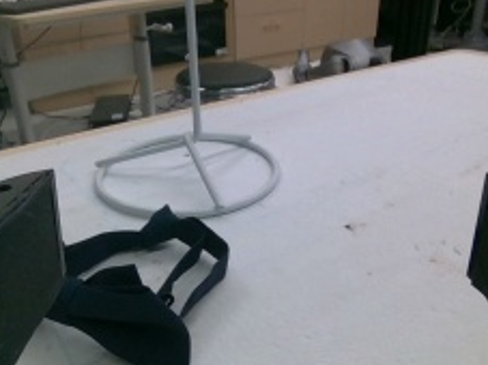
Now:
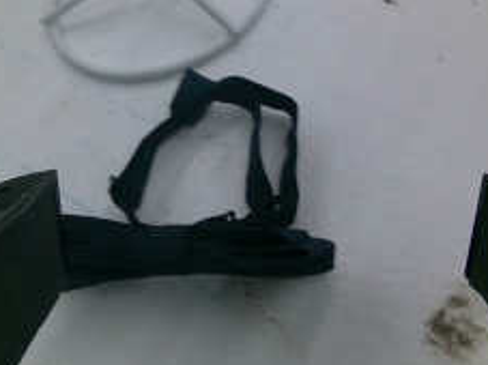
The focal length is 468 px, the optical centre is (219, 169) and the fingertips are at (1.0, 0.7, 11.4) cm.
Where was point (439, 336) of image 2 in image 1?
out of view
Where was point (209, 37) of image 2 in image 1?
[201, 206]
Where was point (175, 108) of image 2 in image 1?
[143, 230]
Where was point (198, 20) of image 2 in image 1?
[201, 196]
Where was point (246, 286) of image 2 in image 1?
out of view
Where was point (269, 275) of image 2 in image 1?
[131, 362]
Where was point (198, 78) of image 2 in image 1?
[168, 213]
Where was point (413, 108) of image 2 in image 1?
[329, 296]
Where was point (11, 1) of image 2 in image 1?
[88, 151]
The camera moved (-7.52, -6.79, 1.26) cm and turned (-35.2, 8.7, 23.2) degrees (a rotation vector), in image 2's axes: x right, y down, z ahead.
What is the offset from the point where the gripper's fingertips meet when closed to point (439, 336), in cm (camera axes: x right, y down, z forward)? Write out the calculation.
Match in image 1: out of view, so can't triangulate
Estimated depth ~ 16.6 cm
Right of the camera = (x - centre x) * depth / focal length = (439 - 219) * 16.6 / 468 = 7.8 cm
Down from the camera = (y - centre y) * depth / focal length = (336 - 169) * 16.6 / 468 = 5.9 cm
From the fingertips = (right, down, depth) - fingertips = (7.8, 5.9, 16.6) - (1.0, 0.7, 11.4) = (6.8, 5.2, 5.2) cm
Between the fingers? no
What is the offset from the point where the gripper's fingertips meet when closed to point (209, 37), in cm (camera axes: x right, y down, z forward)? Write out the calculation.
Match in image 1: (201, 206)
Lens distortion: small
With the camera's turn undone = (201, 206) rotated by (35.2, -8.7, -23.2) degrees = (73, -80)
Parallax in x = 73 - 209 = -136 px
Pixels from centre = 73 - 219 = -146 px
Depth = (focal length * move right - pixels from centre * move ahead) / parallax = (468 * (-7.52) - (-146) * 1.26) / (-136) = (-3519.36 - (-183.96)) / (-136) = -3335.4 / (-136) = 24.5 cm
Right of the camera = (x - centre x) * depth / focal length = (209 - 219) * 24.5 / 468 = -0.5 cm
Down from the camera = (y - centre y) * depth / focal length = (37 - 169) * 24.5 / 468 = -6.9 cm
From the fingertips = (right, down, depth) - fingertips = (-0.5, -6.9, 24.5) - (1.0, 0.7, 11.4) = (-1.5, -7.6, 13.1) cm
Between the fingers? no
